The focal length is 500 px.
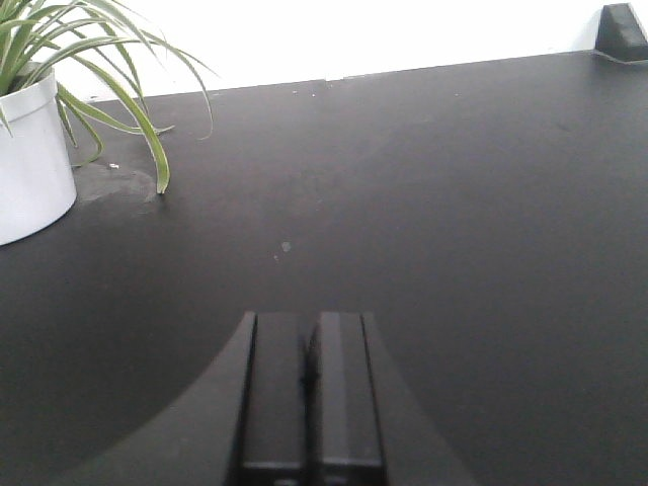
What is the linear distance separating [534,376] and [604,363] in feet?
0.134

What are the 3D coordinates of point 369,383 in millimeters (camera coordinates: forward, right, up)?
(91, 10, -30)

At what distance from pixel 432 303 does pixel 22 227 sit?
36.4 cm

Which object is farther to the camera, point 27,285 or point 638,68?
point 638,68

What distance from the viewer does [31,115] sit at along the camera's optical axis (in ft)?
1.394

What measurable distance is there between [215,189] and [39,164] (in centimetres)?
15.9

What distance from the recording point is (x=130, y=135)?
0.686m

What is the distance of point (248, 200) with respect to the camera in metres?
0.488

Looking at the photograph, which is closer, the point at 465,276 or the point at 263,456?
the point at 263,456

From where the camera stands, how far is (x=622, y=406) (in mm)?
253

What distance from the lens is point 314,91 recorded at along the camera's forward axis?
779mm

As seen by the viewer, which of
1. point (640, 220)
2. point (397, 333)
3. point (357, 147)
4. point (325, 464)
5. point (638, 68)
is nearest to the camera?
point (325, 464)

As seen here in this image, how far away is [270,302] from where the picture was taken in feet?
1.157

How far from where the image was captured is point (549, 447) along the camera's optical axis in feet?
0.777

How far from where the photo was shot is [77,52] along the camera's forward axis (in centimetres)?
40.8

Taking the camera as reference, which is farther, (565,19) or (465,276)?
(565,19)

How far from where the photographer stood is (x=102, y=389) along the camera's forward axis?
11.69 inches

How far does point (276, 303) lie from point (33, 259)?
9.01 inches

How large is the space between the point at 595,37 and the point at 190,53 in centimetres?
64.5

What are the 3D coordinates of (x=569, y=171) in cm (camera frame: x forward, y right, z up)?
(47.4, 24.1, 4.6)

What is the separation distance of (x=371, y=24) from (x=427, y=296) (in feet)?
1.973

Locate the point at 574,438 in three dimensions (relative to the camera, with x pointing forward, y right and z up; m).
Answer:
(0.240, 0.125, -0.104)

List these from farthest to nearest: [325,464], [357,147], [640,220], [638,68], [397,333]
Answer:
[638,68]
[357,147]
[640,220]
[397,333]
[325,464]
